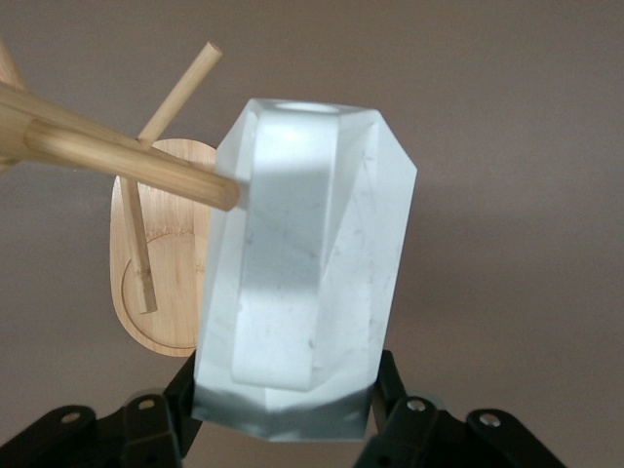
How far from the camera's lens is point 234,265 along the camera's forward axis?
0.371 ft

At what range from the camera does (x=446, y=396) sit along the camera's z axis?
17.09 inches

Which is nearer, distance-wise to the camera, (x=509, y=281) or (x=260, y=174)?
(x=260, y=174)

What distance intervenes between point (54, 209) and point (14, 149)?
0.964 feet

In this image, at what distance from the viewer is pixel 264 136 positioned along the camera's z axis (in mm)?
100

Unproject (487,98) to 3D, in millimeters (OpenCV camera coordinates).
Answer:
(187, -151, 406)

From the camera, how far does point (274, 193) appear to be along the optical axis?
10.1 cm

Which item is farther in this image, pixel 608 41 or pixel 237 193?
pixel 608 41

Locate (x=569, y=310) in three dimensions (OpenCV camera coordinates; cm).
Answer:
(30.0, 8.5, 44.1)

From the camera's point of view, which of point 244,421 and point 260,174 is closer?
point 260,174

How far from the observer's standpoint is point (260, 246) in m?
0.102

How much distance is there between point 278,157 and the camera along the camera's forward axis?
0.100 m

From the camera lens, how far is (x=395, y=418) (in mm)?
106

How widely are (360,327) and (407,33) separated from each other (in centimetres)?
37.1

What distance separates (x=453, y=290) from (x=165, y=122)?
0.339 metres

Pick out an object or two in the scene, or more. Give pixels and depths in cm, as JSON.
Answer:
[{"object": "thick wooden rod", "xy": [127, 156], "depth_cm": 11.3}, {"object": "cup", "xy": [302, 273], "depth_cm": 10.3}]

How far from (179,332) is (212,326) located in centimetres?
29.4

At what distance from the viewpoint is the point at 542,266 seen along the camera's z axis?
1.418ft
